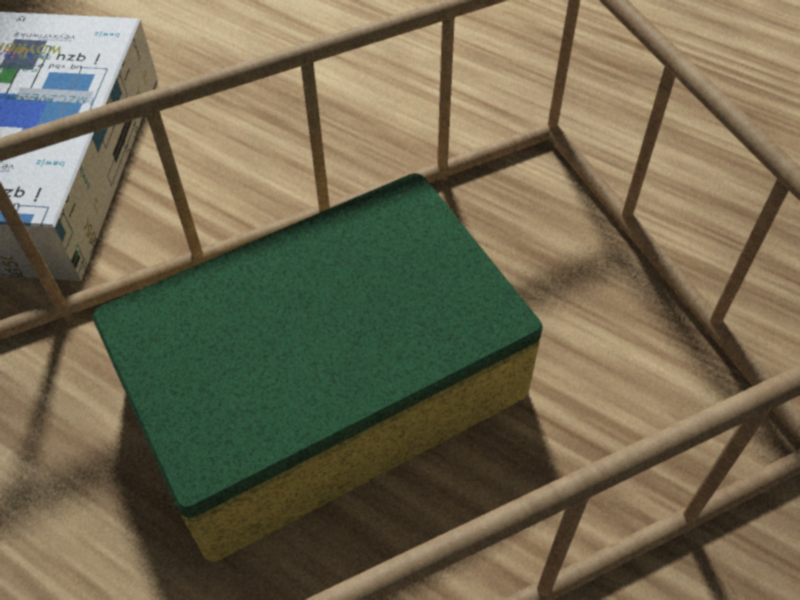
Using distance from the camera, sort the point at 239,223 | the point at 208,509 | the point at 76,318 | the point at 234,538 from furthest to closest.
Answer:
the point at 239,223, the point at 76,318, the point at 234,538, the point at 208,509

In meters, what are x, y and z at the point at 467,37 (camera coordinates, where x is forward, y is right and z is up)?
(0.385, 0.029, 0.114)

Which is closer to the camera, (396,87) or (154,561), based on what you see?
(154,561)

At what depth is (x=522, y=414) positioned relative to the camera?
27.8 cm

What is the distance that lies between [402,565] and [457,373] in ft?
0.259

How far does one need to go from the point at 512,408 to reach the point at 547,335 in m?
0.031

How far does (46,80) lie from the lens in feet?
1.071

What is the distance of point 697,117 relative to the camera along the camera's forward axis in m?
0.355

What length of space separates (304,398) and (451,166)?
129 millimetres

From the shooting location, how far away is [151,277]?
304 mm

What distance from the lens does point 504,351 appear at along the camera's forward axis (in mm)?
247

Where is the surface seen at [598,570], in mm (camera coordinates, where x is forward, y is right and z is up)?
(243, 54, -74)

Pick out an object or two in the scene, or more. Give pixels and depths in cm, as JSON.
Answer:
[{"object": "sponge", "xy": [317, 359], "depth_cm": 24.5}]

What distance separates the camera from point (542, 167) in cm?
34.0

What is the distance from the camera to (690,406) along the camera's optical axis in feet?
0.916

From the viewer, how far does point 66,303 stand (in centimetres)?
29.7

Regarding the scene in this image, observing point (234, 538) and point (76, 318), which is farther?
point (76, 318)

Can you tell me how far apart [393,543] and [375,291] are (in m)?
0.072
